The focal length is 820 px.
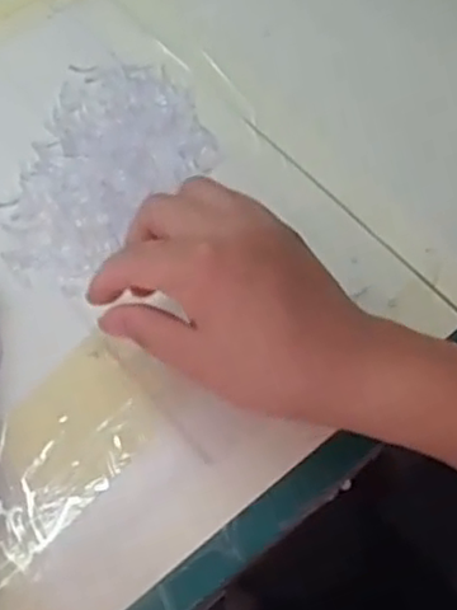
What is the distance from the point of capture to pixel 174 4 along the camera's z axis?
47.7cm

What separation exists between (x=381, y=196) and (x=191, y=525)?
0.19 metres

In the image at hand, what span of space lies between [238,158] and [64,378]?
14.5 centimetres

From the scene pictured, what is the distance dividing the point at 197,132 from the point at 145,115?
3.0 centimetres

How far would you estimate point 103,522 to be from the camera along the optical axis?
1.096ft

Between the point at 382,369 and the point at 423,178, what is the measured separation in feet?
0.48

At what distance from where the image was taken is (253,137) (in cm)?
43.1

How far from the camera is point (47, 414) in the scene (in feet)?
1.17

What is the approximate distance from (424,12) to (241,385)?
0.943 feet

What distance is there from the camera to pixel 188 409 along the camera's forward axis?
14.01 inches

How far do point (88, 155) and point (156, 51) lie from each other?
8.0cm

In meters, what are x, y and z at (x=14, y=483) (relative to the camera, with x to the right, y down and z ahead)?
(-0.088, 0.073, 0.340)

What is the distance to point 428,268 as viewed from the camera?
39.7 centimetres

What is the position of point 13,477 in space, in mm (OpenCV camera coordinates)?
(-89, 71, 342)

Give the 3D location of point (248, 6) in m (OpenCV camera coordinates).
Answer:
(0.012, -0.171, 0.475)

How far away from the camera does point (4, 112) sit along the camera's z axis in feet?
1.43

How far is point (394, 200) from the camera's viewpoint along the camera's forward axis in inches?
16.27

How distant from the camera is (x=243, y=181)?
418 mm
